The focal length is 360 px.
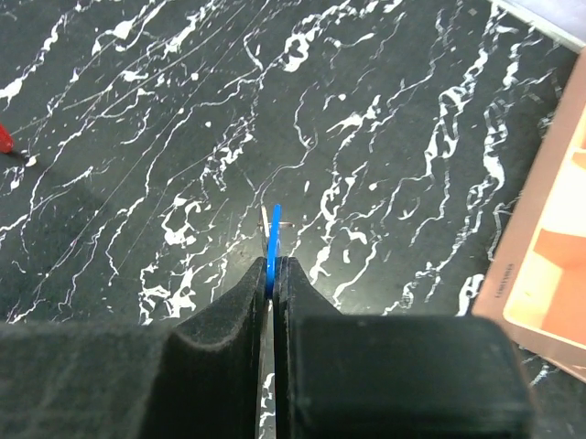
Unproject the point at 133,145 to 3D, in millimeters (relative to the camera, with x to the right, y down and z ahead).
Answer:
(-136, -65, 304)

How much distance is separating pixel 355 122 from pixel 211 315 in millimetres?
280

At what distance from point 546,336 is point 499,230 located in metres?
0.105

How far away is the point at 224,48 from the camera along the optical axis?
33.3 cm

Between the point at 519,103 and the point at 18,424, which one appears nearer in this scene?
the point at 18,424

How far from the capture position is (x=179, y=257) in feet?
0.946

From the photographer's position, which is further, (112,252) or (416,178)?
(416,178)

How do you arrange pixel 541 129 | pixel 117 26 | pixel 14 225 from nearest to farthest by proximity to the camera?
pixel 14 225
pixel 117 26
pixel 541 129

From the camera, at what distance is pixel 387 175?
12.73 inches

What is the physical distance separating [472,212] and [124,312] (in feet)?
1.005

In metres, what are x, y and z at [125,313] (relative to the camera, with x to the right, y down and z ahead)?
(-0.129, 0.070, 0.275)

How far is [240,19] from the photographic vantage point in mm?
341

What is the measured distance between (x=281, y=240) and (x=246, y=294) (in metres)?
0.194

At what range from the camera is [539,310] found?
0.308 m

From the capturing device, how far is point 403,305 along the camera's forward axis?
0.300 metres

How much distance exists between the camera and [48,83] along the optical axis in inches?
12.09

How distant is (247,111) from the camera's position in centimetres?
32.2
